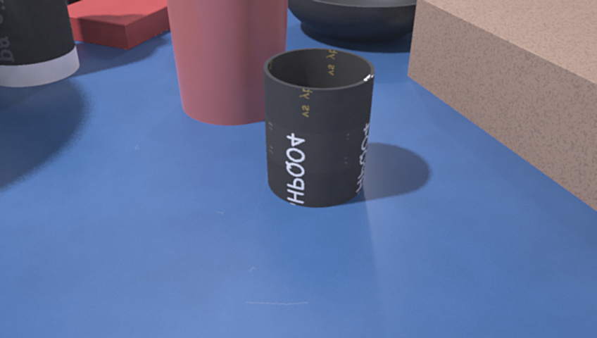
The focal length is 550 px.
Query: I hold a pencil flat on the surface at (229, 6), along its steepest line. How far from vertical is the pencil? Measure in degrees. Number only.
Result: 1
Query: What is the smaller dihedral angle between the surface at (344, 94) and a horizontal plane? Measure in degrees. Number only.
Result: 90
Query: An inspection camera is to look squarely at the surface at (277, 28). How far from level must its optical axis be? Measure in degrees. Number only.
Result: 2
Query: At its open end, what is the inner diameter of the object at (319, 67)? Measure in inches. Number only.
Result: 1.8
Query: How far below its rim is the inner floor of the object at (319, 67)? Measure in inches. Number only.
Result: 2.3
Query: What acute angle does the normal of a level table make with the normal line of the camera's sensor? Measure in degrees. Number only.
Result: 58
